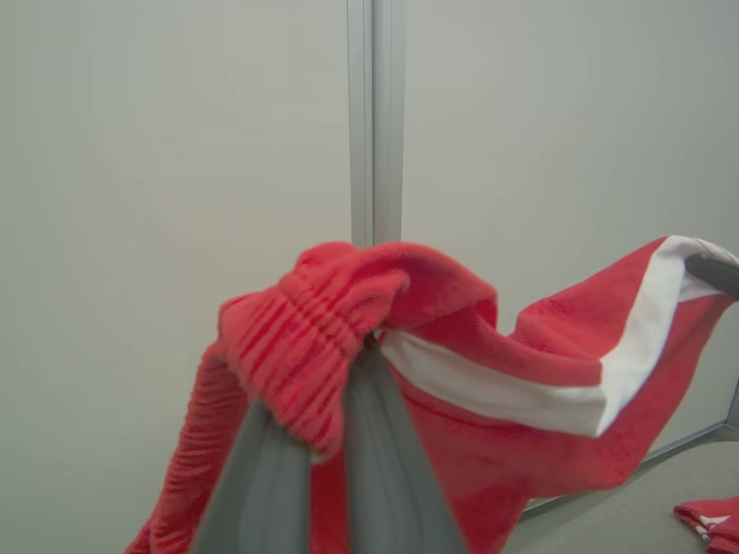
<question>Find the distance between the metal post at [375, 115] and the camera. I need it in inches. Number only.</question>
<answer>16.1</answer>
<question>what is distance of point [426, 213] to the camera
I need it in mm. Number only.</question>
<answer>461</answer>
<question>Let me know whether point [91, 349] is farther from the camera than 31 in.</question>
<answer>No.</answer>
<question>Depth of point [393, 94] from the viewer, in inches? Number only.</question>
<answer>16.2</answer>
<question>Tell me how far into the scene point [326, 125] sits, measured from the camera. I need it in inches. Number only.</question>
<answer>15.1</answer>
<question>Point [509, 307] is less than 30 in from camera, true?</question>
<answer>Yes.</answer>
